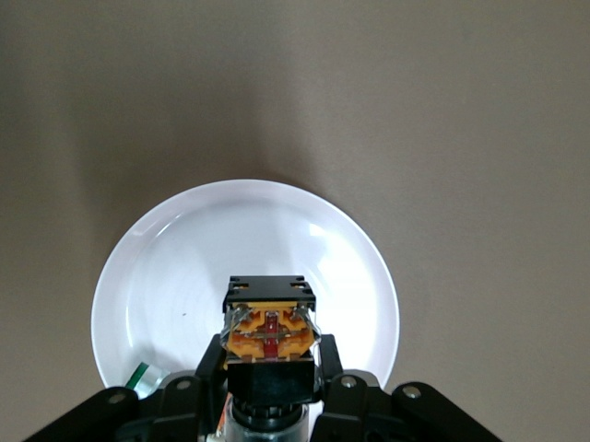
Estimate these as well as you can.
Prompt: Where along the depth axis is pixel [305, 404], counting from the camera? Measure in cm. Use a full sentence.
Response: Looking through the camera, pixel [305, 404] is about 13.2 centimetres away.

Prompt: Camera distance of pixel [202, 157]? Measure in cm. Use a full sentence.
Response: The distance from the camera to pixel [202, 157] is 21.7 centimetres.

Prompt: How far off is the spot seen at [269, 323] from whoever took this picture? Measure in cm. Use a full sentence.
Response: From where the picture was taken, the spot seen at [269, 323] is about 13.4 centimetres away.

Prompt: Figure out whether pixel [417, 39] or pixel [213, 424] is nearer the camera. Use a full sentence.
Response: Between pixel [213, 424] and pixel [417, 39], the lens is nearest to pixel [213, 424].

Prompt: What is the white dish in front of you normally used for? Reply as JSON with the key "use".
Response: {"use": "holding or serving food"}

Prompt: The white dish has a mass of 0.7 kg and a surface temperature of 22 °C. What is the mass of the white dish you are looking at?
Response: The white dish has a mass of 0.7 kg.

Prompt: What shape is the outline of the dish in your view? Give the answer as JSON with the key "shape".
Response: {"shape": "round"}

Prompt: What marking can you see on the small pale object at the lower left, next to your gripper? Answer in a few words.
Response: a green stripe

